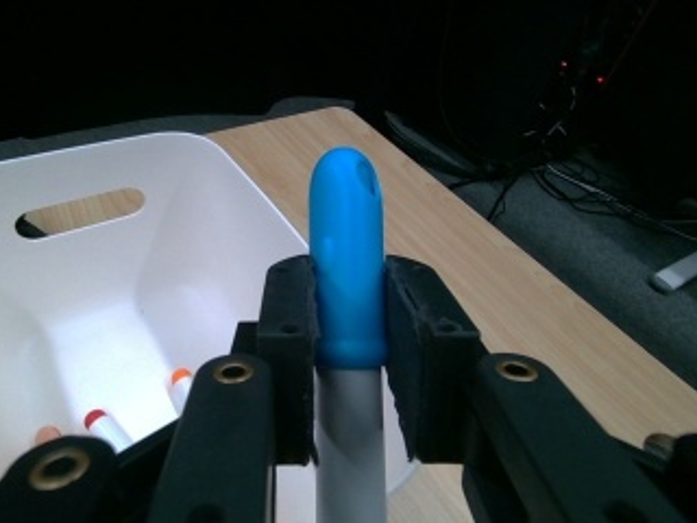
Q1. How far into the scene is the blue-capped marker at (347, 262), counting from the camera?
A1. 10.5 cm.

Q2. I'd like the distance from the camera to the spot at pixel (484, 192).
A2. 182.7 cm.

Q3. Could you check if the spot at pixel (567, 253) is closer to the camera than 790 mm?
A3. No.

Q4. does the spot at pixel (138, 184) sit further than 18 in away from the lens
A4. No.

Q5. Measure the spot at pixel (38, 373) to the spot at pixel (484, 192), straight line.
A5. 171.2 cm.

